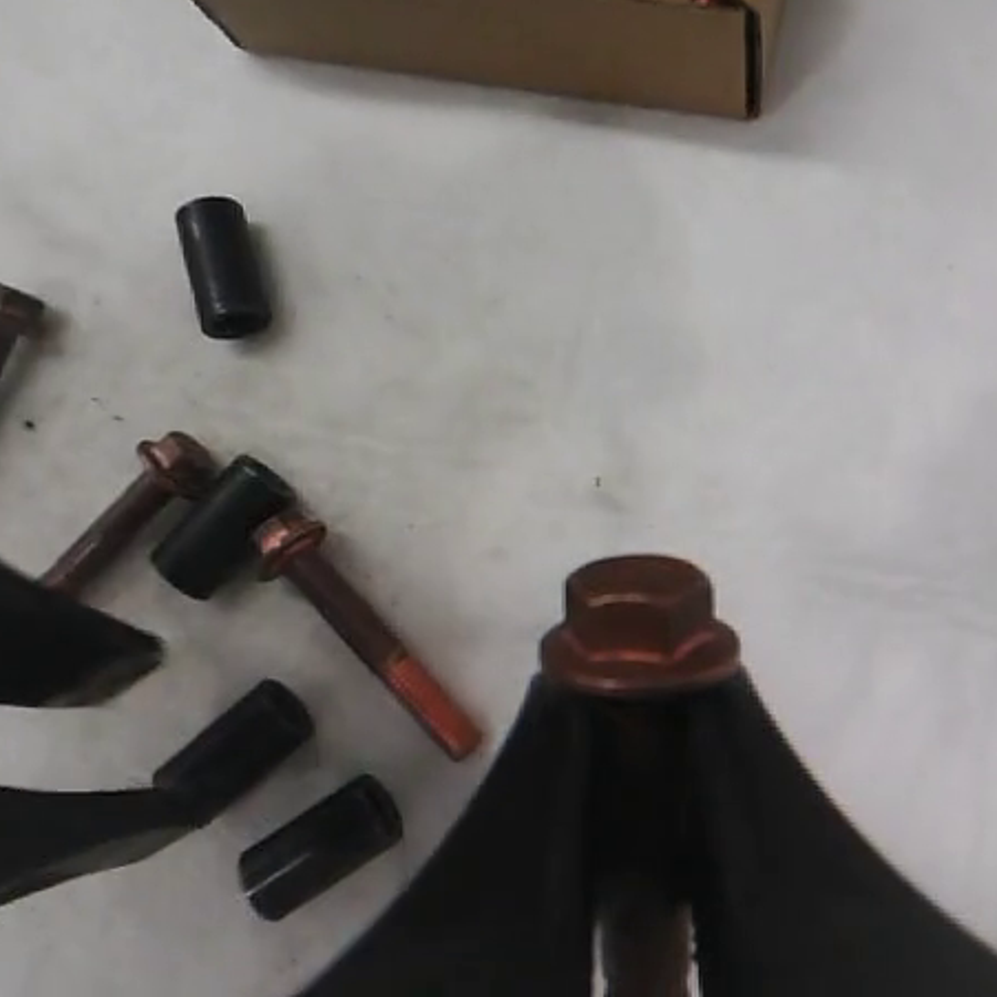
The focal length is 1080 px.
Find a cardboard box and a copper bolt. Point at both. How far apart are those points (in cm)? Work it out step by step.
Cardboard box: at (564, 14), depth ≈ 25.5 cm
Copper bolt: at (290, 542), depth ≈ 26.5 cm
Offset across the image ≈ 14.2 cm
Depth offset = 26.5 - 25.5 = 1.0 cm
Distance = √(offset across the image² + depth offset²) = √(14.2² + 1.0²) = 14.2 cm
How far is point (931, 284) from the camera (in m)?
0.27
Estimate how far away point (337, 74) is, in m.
0.30
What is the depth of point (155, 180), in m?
0.31
